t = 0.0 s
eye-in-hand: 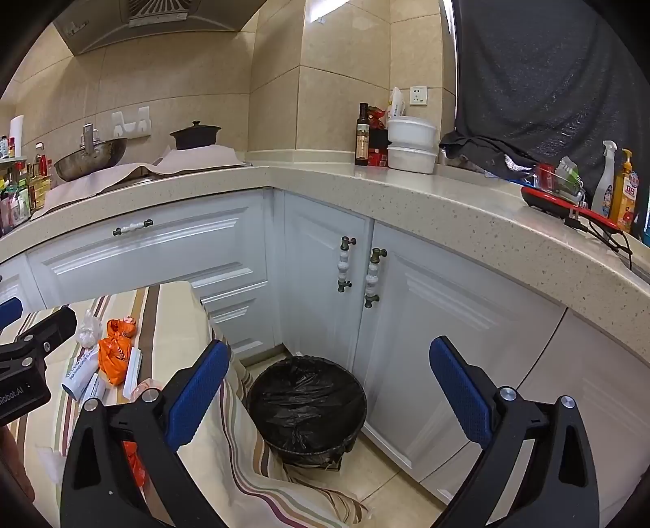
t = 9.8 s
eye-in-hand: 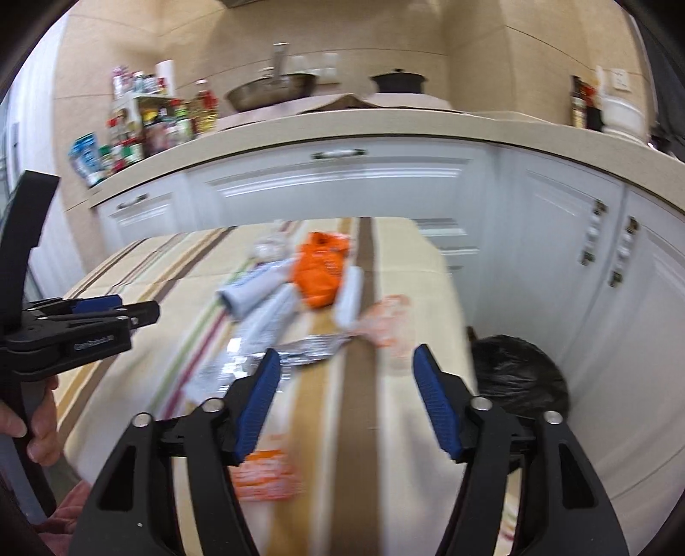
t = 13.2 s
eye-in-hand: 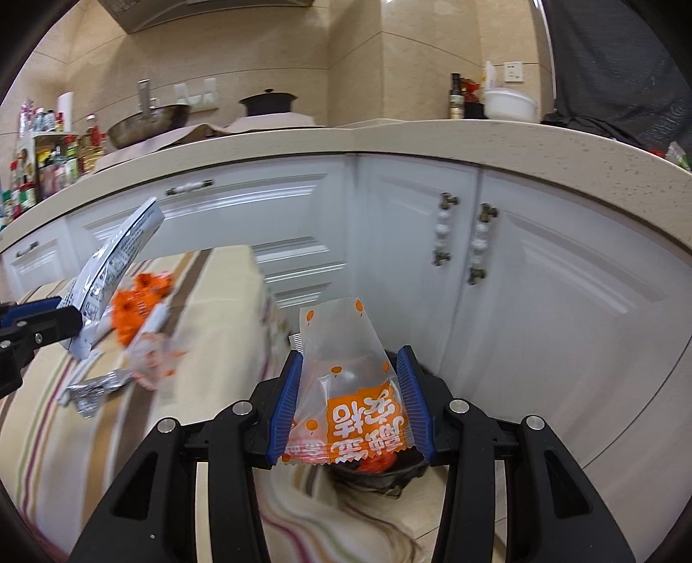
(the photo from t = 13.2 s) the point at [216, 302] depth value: 291 mm.
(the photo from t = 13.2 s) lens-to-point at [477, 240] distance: 316 mm.
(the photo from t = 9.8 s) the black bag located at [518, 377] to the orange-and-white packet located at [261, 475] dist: 539 mm.
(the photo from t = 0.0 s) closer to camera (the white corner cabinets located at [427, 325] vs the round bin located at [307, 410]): The white corner cabinets.
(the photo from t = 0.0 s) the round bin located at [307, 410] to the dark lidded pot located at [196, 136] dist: 915 mm.
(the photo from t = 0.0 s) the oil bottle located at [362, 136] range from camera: 761 mm.
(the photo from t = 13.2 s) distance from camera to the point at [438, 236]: 380 mm.
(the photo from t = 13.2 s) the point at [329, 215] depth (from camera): 679 mm.
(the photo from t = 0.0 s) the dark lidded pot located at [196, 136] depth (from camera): 680 mm.
